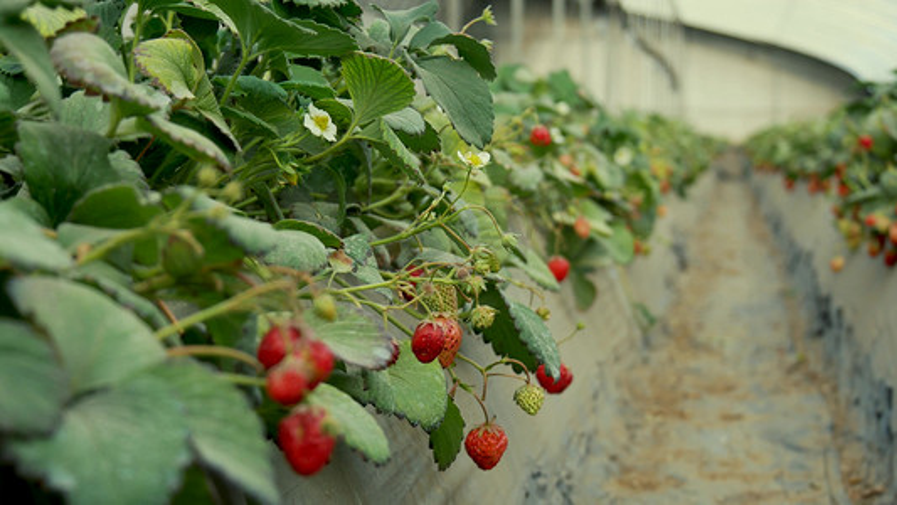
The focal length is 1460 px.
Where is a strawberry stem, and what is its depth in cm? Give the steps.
Pixel: (222, 307)
Endpoints: (155, 335), (290, 280)
Size in pixels = sqrt((290 - 155)^2 + (335 - 280)^2) = 146 px
Real size ≈ 7.3 cm
Depth = focal length * real size / size in pixels = 1460 * 7.3 / 146 = 73.0 cm
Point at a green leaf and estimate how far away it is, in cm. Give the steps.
Pixel: (86, 330)
Endpoints: (10, 281), (143, 367)
Size in pixels = sqrt((143 - 10)^2 + (367 - 281)^2) = 158 px
Real size ≈ 7.2 cm
Depth = focal length * real size / size in pixels = 1460 * 7.2 / 158 = 66.5 cm
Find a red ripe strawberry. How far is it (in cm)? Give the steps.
Pixel: (305, 440)
Endpoints: (300, 406), (310, 473)
Size in pixels = sqrt((310 - 300)^2 + (473 - 406)^2) = 68 px
Real size ≈ 3.4 cm
Depth = focal length * real size / size in pixels = 1460 * 3.4 / 68 = 73.0 cm
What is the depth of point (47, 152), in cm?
82.5
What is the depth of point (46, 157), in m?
0.825
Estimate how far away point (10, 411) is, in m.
0.608
